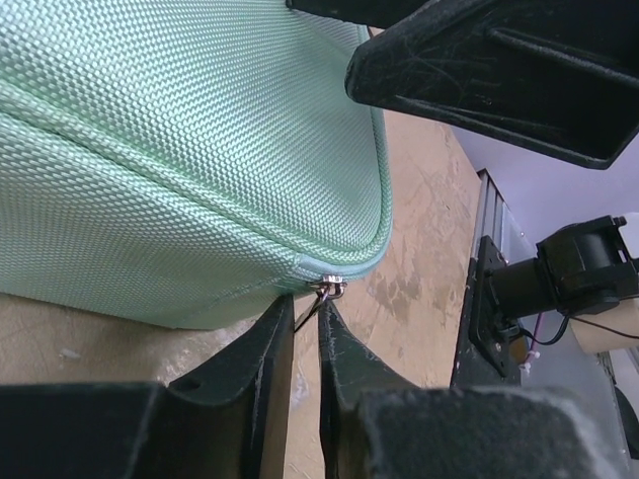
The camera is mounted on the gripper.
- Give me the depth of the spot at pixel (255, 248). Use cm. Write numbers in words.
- eleven centimetres
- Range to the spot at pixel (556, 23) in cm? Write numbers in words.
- ten centimetres
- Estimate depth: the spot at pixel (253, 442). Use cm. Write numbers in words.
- seven centimetres
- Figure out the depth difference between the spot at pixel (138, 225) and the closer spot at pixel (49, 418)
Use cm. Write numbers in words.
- seven centimetres
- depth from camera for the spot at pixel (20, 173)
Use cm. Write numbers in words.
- eight centimetres
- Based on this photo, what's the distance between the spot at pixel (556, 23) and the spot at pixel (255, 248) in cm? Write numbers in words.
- ten centimetres
